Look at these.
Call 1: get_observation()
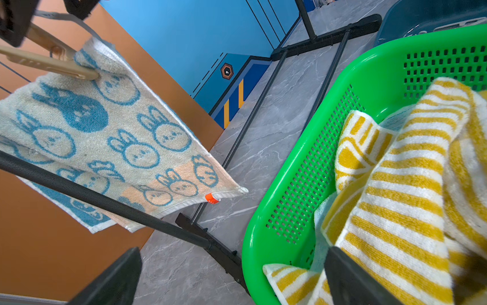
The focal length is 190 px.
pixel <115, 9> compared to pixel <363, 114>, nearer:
pixel <363, 114>
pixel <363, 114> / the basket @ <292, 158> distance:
11.9 centimeters
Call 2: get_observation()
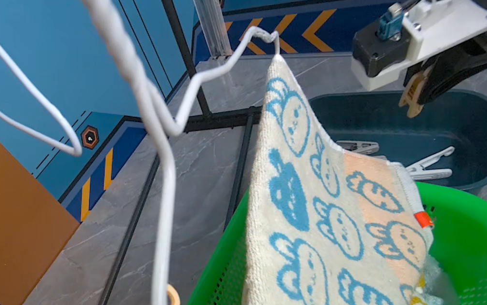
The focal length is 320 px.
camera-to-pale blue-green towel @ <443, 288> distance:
39.9 centimeters
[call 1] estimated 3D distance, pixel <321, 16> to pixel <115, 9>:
60.7 centimeters
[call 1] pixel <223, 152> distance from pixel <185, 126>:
34.6 centimeters
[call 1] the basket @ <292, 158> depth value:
28.1 centimeters
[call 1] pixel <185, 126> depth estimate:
22.6 centimeters
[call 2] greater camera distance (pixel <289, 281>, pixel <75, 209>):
pixel <75, 209>
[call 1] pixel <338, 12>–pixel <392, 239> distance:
66.8 centimeters
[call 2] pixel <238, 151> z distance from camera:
65.4 centimeters
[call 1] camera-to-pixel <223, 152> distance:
57.1 centimeters
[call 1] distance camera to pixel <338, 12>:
60.0 centimeters
